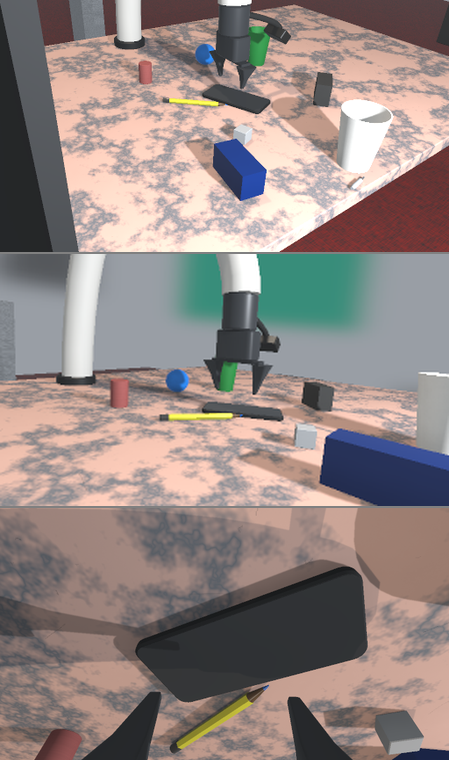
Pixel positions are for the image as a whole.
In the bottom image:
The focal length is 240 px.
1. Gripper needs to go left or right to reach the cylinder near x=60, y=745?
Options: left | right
left
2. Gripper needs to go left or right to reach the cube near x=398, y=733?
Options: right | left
right
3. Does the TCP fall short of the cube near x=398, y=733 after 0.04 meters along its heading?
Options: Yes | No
No
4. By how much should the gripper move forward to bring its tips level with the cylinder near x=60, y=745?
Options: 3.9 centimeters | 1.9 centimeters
1.9 centimeters
